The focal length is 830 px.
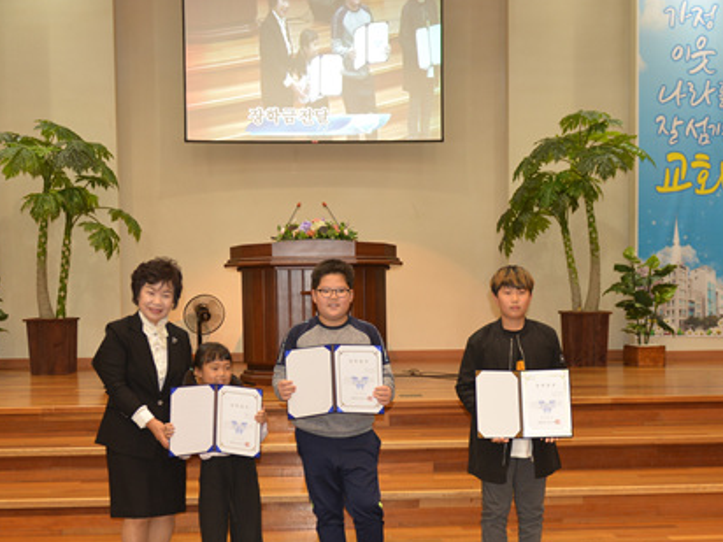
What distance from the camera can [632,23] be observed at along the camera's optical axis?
26.0 ft

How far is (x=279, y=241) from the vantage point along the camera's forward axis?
6086mm

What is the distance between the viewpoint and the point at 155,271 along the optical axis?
3.20 meters

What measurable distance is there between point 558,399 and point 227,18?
18.5ft

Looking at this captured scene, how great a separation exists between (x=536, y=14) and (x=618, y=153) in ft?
6.47

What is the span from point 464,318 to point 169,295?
210 inches

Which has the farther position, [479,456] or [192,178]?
[192,178]

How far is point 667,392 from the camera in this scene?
5.35m

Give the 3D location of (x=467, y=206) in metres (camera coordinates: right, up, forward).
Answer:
(1.05, 0.64, 8.31)

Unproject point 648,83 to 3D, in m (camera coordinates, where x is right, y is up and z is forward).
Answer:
(2.66, 1.74, 7.87)

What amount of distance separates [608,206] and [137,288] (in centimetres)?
586

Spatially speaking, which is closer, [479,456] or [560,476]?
[479,456]

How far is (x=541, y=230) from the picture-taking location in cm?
721

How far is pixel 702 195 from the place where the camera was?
25.8ft

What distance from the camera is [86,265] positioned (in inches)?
303

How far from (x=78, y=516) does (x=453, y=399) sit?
2.24 m

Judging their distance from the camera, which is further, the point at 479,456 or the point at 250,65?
the point at 250,65

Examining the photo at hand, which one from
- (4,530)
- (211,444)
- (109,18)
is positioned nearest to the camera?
(211,444)

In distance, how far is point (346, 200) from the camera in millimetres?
8213

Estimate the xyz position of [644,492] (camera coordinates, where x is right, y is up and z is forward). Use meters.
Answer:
(1.42, -1.11, 4.23)

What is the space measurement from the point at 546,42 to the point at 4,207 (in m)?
5.36

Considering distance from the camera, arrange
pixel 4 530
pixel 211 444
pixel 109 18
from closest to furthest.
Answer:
1. pixel 211 444
2. pixel 4 530
3. pixel 109 18

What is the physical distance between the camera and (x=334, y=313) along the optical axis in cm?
333
